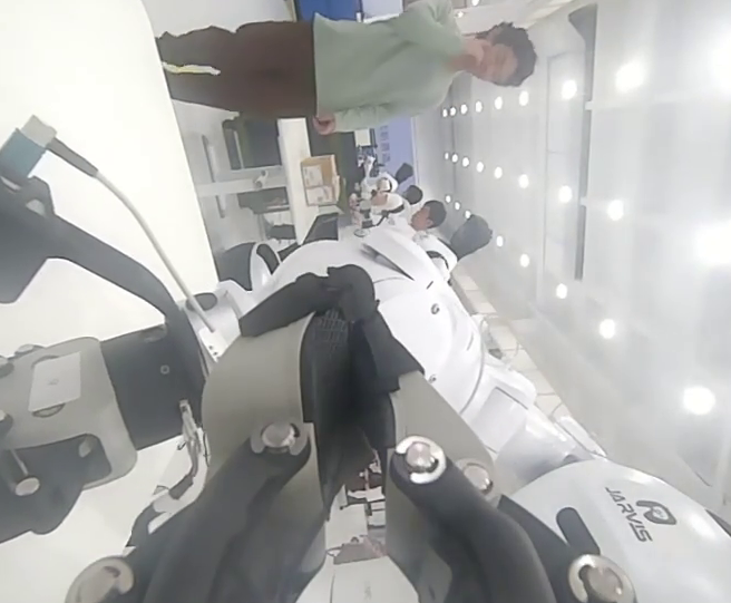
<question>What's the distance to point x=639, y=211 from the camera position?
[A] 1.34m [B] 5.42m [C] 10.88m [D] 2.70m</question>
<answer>[B] 5.42m</answer>
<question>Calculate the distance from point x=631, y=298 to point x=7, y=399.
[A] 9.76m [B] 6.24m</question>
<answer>[B] 6.24m</answer>
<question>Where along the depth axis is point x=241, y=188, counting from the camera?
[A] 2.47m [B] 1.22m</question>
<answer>[A] 2.47m</answer>
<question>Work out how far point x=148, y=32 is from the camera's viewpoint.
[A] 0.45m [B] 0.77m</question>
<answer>[B] 0.77m</answer>
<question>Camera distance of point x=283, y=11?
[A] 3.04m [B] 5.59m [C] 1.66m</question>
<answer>[B] 5.59m</answer>
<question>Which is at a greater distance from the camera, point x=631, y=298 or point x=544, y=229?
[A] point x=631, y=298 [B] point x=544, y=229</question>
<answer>[B] point x=544, y=229</answer>
